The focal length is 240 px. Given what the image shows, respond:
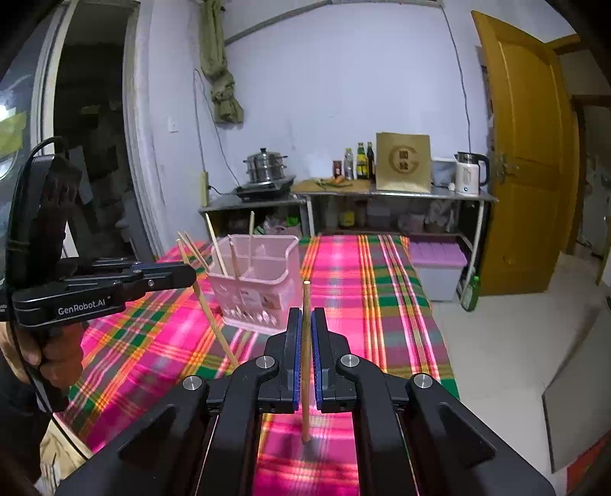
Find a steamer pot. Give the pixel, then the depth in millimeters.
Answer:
(265,164), 1369 millimeters

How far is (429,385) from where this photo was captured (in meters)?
0.060

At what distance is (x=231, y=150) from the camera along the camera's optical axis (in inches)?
66.28

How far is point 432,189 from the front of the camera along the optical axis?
114.2 centimetres

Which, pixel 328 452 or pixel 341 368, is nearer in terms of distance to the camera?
pixel 341 368

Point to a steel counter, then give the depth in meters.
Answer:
(400, 194), 1.093 meters

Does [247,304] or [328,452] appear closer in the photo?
[328,452]

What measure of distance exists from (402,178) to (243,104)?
1.290m

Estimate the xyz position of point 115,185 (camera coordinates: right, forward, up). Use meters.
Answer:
(-2.400, 2.182, 0.907)

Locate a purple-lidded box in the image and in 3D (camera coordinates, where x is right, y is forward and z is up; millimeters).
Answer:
(439, 255), at (834, 1276, 8)

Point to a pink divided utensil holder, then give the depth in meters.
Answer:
[259, 282], 0.330 meters

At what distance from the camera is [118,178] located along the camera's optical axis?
85.53 inches

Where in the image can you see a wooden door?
(527, 152)

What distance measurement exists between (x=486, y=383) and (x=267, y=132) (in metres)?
2.078

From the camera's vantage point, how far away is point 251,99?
145.4cm

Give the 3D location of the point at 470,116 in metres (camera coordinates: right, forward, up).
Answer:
(1.151, 1.095, 0.969)

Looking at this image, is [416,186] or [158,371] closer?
[158,371]

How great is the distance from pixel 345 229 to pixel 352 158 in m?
0.501

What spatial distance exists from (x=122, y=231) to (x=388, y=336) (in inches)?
110.99

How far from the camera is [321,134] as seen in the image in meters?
1.476

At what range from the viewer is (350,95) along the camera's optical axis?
1293 millimetres

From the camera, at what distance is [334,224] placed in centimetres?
161.8
